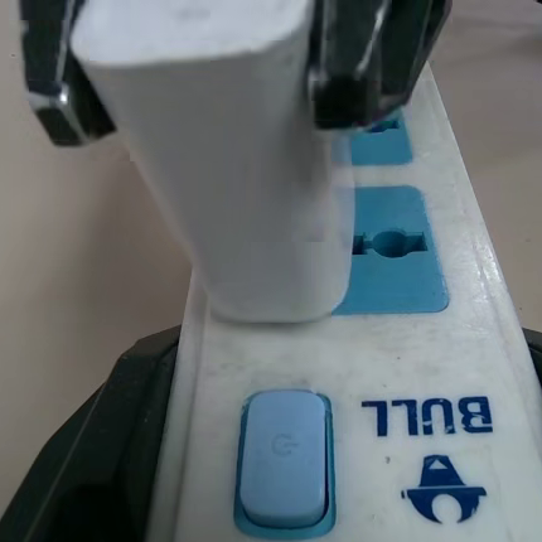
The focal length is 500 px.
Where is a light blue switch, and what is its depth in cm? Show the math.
Location: (285, 456)
Endpoints: (282, 391), (282, 527)
Apparent size = 527 − 391 = 136 px
Physical size ≈ 1.8 cm
Depth = focal length × physical size ÷ apparent size = 500 × 1.8 ÷ 136 = 6.6 cm
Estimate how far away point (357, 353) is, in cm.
7.9
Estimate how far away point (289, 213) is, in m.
0.06
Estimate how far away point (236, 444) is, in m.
0.07
